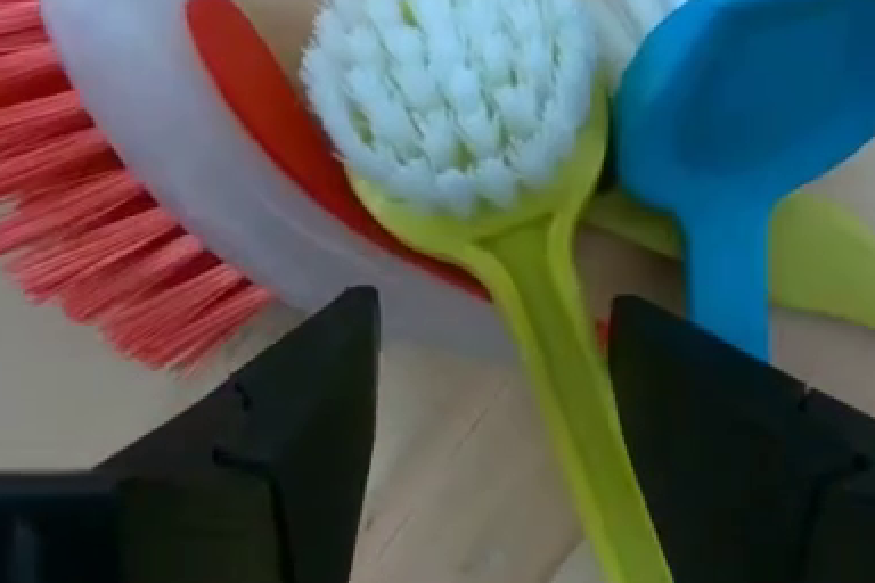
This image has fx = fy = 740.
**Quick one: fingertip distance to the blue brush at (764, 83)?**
approx. 5.0cm

